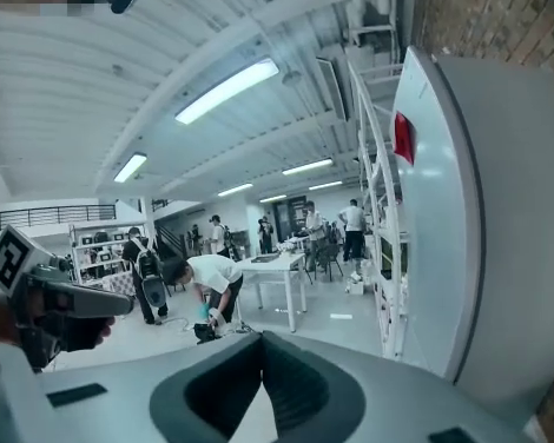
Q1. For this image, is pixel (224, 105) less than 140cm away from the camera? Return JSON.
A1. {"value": false}

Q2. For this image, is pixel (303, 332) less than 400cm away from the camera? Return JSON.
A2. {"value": true}

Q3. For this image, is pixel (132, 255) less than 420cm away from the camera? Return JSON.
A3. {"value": true}

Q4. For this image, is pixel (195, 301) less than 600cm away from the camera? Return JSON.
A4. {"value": true}

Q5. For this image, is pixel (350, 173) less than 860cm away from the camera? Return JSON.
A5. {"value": true}

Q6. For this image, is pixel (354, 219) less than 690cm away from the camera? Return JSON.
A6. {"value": true}

